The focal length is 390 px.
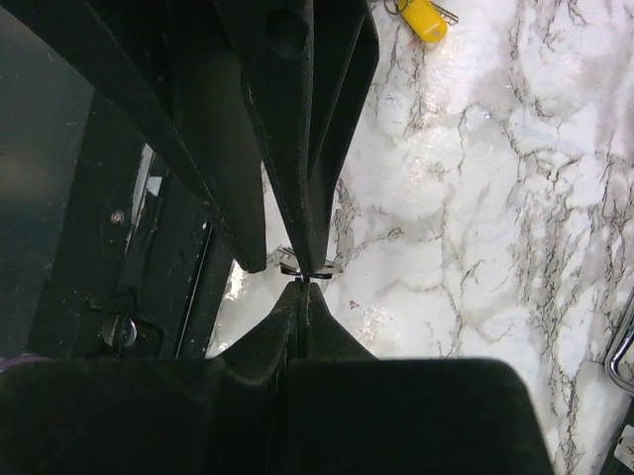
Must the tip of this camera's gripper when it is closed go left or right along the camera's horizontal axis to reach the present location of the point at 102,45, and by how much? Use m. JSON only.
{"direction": "left", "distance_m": 0.037}

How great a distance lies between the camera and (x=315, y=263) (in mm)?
127

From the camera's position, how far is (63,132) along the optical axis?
32.8 centimetres

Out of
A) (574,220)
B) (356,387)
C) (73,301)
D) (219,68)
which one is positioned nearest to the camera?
(356,387)

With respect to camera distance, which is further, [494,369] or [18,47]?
[18,47]

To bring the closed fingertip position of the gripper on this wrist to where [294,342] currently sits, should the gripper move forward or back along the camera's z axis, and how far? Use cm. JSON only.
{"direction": "back", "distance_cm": 5.9}

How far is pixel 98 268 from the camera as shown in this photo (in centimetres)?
33.2

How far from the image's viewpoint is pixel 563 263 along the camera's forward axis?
316mm

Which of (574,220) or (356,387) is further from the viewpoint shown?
(574,220)

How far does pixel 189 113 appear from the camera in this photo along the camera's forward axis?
9.6cm

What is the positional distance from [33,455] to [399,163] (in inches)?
12.26

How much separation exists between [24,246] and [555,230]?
450mm

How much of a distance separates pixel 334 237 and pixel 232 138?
0.212 meters

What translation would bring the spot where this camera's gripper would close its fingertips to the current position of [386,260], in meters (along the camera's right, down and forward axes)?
(0.062, -0.002, 0.173)

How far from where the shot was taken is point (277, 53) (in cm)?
7.6

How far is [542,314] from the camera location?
318 millimetres

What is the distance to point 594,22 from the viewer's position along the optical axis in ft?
1.002

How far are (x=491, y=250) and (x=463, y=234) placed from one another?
0.027 m

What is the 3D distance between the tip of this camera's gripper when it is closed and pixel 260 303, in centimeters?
18.9

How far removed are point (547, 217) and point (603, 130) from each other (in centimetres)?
8.2

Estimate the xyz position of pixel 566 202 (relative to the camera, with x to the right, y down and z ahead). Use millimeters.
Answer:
(200, -30, 313)

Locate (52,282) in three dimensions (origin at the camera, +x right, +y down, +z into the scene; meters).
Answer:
(-0.233, 0.037, 0.334)

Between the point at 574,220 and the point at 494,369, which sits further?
the point at 574,220

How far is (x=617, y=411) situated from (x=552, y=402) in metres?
0.053

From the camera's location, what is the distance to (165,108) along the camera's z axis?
0.089 metres

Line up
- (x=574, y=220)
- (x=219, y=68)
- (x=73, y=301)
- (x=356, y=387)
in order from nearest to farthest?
1. (x=356, y=387)
2. (x=219, y=68)
3. (x=574, y=220)
4. (x=73, y=301)

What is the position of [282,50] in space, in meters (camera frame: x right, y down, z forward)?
(-0.007, -0.037, 0.075)
